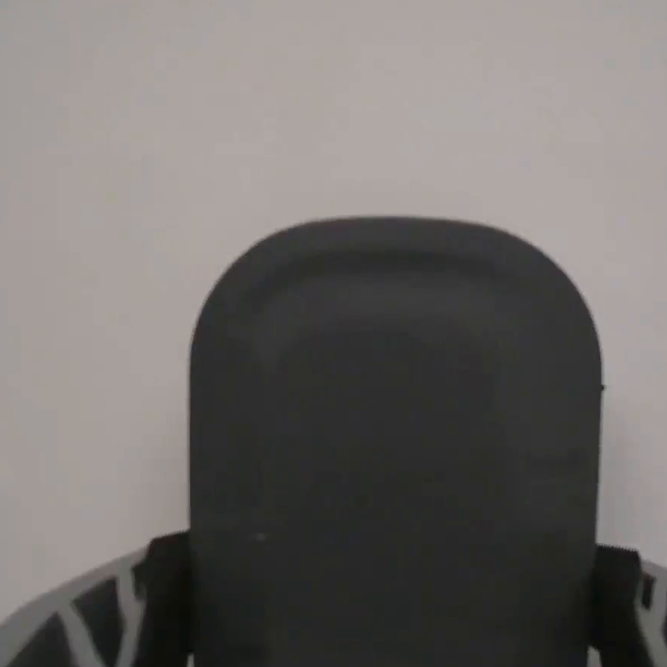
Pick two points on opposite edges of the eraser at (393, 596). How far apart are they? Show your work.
Physical span ≈ 5.9 cm
Endpoints: (195, 590), (588, 602)
Span in the image = √((588 - 195)² + (602 - 590)²) = 393 px
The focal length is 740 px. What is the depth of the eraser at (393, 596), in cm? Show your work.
Depth = focal length × physical span / span in the image = 740 × 5.9 / 393 = 11.1 cm
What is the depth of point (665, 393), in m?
0.157
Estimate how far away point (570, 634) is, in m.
0.109
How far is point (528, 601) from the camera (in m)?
0.108
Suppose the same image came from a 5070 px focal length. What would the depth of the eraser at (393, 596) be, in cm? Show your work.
Depth = focal length × physical span / span in the image = 5070 × 5.9 / 393 = 76.1 cm
